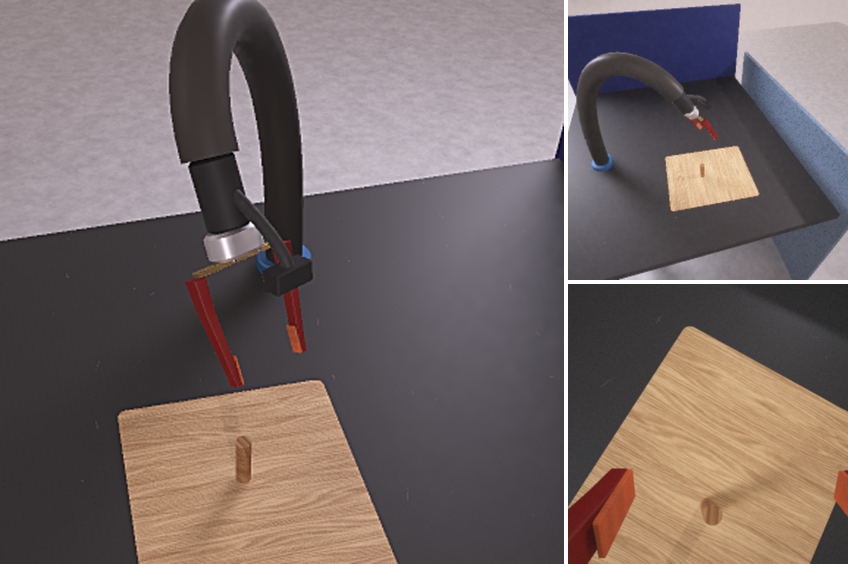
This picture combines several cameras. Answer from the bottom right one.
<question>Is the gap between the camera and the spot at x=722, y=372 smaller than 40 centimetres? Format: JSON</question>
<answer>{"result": true}</answer>
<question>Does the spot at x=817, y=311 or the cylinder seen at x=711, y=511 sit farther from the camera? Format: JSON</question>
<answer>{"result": "spot at x=817, y=311"}</answer>
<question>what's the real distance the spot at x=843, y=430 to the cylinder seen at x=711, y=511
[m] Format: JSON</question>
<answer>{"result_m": 0.217}</answer>
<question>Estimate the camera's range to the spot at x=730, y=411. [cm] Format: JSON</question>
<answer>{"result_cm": 32.9}</answer>
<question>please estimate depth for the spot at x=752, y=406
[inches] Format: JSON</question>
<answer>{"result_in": 13.1}</answer>
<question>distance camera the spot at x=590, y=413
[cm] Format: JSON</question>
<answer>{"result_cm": 31.6}</answer>
